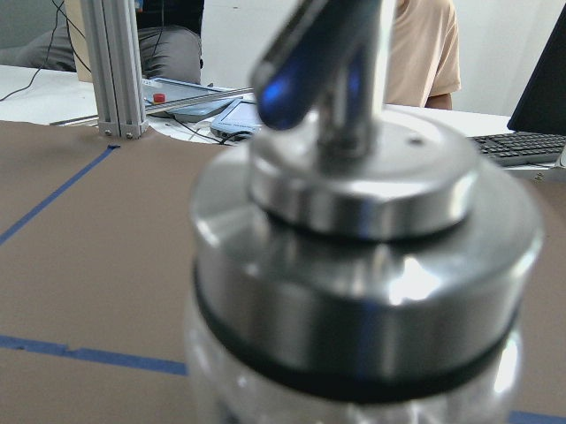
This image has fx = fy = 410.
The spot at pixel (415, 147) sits 9.0 inches from the camera.
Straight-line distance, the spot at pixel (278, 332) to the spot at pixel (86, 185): 16.0 inches.
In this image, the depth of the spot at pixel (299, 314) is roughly 6.9 inches.
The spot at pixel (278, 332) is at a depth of 7.2 inches.
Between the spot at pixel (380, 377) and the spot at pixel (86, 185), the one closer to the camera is the spot at pixel (380, 377).
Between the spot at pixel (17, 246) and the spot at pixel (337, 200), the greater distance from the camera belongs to the spot at pixel (17, 246).
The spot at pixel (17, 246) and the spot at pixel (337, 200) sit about 13.8 inches from each other.
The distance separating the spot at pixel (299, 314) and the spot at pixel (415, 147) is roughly 4.6 inches.
